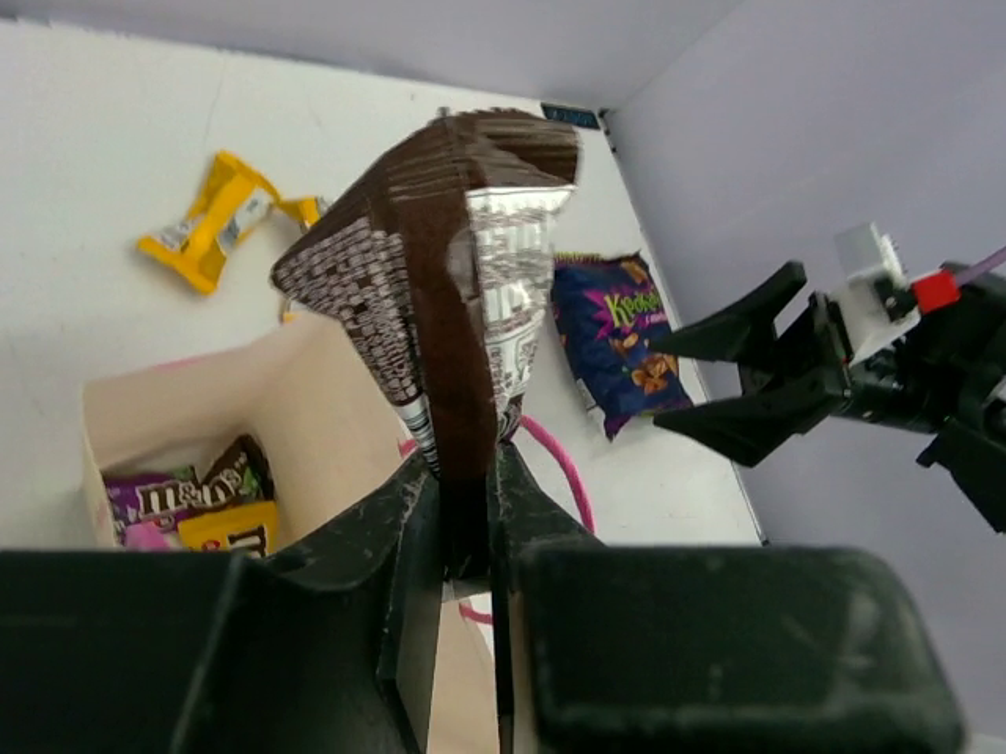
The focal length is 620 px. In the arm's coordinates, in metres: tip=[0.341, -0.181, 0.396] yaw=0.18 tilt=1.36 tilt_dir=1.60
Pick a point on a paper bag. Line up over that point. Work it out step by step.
Paper bag: at (294, 388)
Going straight down, the gripper lands at: (184, 585)
Gap right in the picture ≈ 0.007 m
Gap up in the picture ≈ 0.088 m
Picture right, in the arm's axes = (cos(yaw), sin(yaw)) = (cos(0.18), sin(0.18)) = (0.984, 0.179)
Picture up, in the arm's axes = (-sin(yaw), cos(yaw)) = (-0.179, 0.984)
Move = gap right × picture right + gap up × picture up = 0.007 × (0.984, 0.179) + 0.088 × (-0.179, 0.984) = (-0.009, 0.088) m
New position = tip + move = (0.341, -0.181) + (-0.009, 0.088) = (0.332, -0.093) m
Length of the move = √((-0.009)² + 0.088²) = 0.088 m
Lined up before moving (within 0.02 m)? 0.088 ≥ 0.02, so no
